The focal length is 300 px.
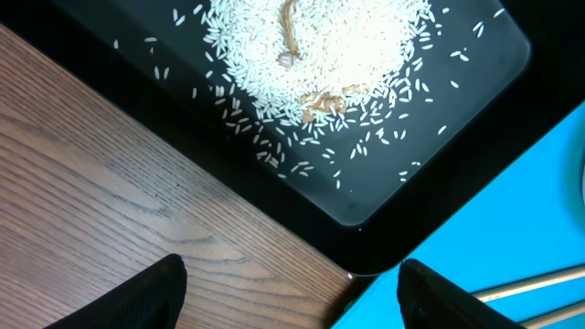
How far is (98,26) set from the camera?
16.1cm

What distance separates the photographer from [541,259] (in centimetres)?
24.1

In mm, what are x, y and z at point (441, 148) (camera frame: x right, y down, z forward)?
(100, -11, 199)

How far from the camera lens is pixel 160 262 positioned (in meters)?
0.083

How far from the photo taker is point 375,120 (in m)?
0.190

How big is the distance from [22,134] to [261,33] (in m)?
0.161

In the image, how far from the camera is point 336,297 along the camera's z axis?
245mm

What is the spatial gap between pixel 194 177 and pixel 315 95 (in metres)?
0.097

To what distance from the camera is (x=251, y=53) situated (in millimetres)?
168

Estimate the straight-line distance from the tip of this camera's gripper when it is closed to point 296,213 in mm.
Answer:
99

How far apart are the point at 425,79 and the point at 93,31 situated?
194 millimetres

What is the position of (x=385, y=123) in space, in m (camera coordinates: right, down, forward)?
(0.059, -0.027, 0.191)

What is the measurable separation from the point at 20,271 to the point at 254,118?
0.211 m

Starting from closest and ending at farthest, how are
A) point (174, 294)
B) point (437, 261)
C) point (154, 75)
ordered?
point (174, 294)
point (154, 75)
point (437, 261)

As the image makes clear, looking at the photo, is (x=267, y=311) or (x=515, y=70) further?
(x=267, y=311)

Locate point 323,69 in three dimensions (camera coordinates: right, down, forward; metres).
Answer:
(0.017, -0.056, 0.174)

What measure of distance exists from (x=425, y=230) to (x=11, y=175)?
0.872ft

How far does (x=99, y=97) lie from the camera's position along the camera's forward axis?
0.582 feet

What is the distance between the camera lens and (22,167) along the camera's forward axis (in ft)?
0.621

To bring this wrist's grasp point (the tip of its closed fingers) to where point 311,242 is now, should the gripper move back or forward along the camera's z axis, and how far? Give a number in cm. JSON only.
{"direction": "forward", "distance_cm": 8.5}

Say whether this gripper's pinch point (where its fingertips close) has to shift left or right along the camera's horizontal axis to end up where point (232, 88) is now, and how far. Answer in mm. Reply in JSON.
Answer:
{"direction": "left", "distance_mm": 36}

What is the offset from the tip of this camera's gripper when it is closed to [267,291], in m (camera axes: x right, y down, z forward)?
(-0.020, 0.068, 0.143)

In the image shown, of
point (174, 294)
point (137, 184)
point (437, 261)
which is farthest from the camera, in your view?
point (437, 261)

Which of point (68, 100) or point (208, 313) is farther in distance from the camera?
point (208, 313)

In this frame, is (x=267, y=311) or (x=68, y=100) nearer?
(x=68, y=100)

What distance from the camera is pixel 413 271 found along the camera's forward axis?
8.5cm

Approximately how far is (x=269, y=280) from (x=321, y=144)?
118mm
